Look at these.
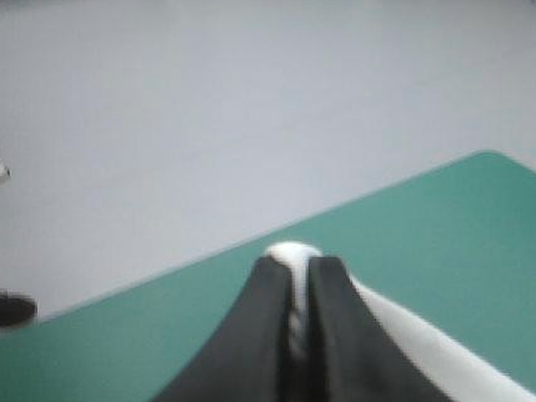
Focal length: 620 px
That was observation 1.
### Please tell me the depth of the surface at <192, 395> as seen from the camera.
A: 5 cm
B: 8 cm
B: 8 cm

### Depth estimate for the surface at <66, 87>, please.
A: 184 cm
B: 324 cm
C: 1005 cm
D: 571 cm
B: 324 cm

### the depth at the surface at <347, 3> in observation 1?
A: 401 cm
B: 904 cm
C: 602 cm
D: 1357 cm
A: 401 cm

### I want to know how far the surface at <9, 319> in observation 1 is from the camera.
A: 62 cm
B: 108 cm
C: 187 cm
C: 187 cm

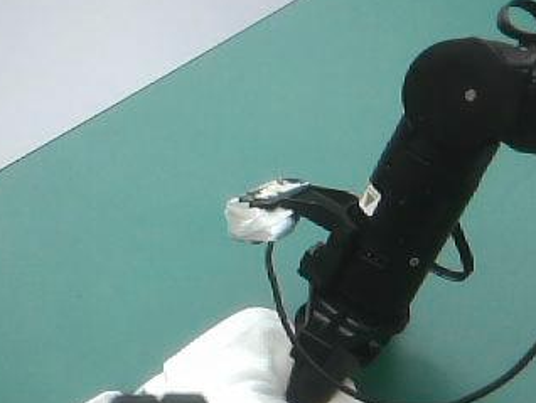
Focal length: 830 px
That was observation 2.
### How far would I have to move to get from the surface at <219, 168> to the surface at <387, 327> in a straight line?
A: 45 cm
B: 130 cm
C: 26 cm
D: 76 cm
C: 26 cm

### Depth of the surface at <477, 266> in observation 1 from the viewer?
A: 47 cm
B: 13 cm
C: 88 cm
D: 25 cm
C: 88 cm

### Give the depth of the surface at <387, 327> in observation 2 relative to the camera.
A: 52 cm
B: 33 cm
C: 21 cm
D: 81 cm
A: 52 cm

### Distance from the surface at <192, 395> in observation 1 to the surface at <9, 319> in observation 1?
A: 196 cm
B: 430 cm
A: 196 cm

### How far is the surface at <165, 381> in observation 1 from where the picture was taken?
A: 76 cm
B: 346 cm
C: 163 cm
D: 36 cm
A: 76 cm

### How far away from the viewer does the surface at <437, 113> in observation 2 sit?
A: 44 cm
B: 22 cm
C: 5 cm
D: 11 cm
A: 44 cm

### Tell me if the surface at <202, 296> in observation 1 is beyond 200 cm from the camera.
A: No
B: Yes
A: No

